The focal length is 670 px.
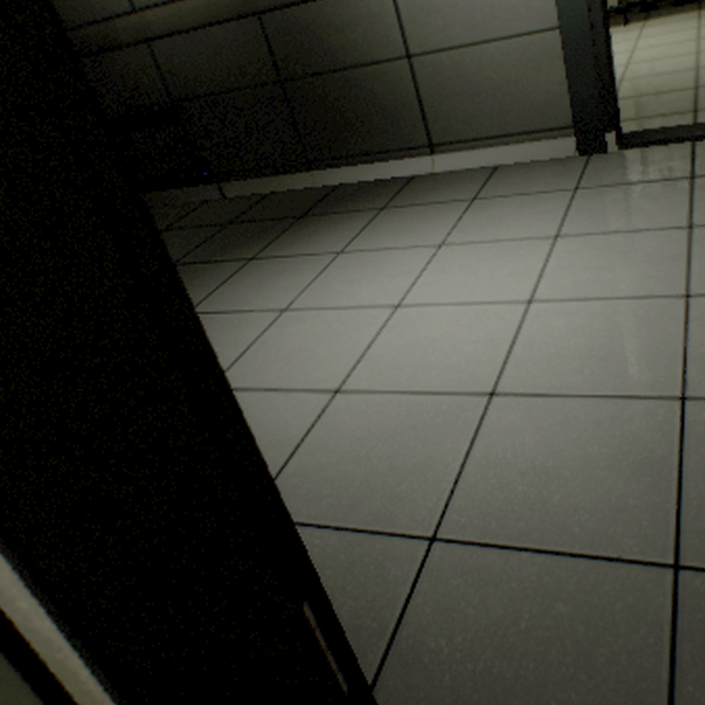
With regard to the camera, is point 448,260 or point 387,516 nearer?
point 387,516

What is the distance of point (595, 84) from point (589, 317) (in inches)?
63.7

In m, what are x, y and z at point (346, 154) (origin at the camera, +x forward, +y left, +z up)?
(3.88, 0.02, 1.18)

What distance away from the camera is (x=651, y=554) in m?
1.27

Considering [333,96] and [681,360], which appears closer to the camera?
[681,360]

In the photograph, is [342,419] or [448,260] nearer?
[342,419]

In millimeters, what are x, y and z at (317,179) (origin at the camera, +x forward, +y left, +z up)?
(4046, 199, 1072)

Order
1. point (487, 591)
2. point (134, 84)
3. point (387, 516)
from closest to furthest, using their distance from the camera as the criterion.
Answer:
point (487, 591)
point (387, 516)
point (134, 84)

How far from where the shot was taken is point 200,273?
3.34 m

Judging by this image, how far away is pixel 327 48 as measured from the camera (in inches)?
139

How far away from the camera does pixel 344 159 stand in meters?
3.90

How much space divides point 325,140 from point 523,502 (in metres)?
2.93

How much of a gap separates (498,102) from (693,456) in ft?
7.96

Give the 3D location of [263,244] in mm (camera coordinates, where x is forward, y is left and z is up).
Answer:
(3443, 436, 568)

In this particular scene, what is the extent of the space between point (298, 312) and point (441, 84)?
5.27ft

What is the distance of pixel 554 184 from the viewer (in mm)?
3011

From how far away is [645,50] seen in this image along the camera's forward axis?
4847 mm

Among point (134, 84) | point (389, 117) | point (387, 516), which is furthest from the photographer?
point (134, 84)

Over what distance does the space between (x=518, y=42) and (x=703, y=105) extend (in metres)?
1.19

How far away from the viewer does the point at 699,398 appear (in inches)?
61.3

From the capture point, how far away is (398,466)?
171 cm

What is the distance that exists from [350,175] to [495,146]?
3.03 ft

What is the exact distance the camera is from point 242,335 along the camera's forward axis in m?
2.61
